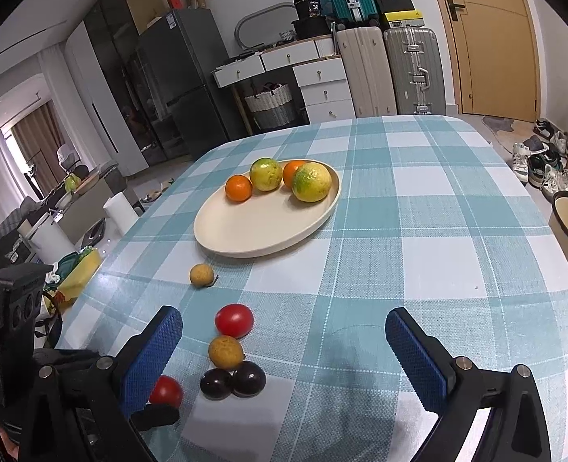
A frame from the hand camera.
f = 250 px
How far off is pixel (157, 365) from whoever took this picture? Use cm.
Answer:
Approximately 7.6 cm
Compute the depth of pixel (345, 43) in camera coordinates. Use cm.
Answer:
Approximately 149.3 cm
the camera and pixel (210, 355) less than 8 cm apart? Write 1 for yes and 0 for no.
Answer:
0
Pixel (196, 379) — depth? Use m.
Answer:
Approximately 0.178 m
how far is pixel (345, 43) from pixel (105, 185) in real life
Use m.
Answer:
Approximately 1.957 m
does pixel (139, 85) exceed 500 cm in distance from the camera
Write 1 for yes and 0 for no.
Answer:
0
